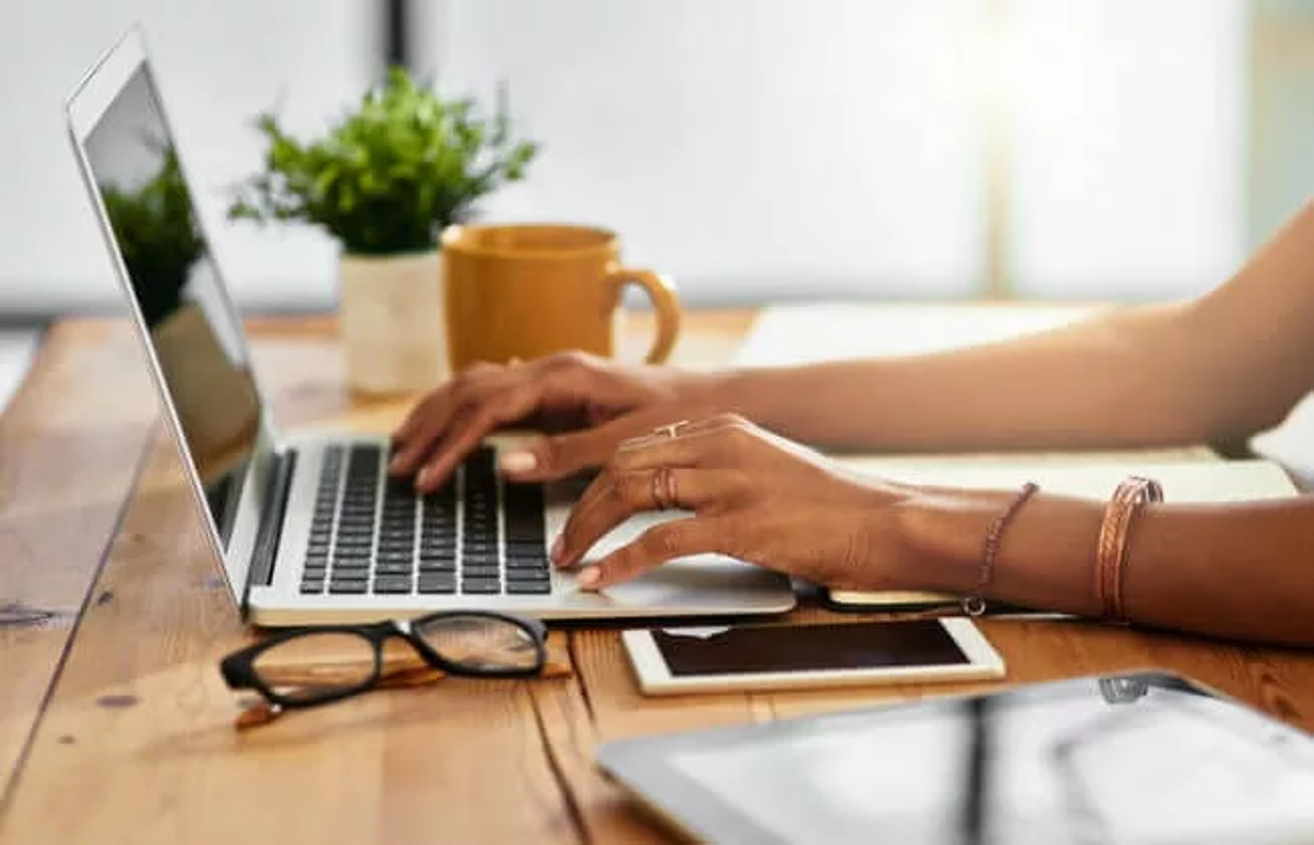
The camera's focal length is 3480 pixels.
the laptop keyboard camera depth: 5 ft
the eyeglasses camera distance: 4 ft
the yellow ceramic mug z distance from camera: 6 ft
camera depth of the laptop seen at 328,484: 5 ft
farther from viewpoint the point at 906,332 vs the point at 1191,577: the point at 906,332
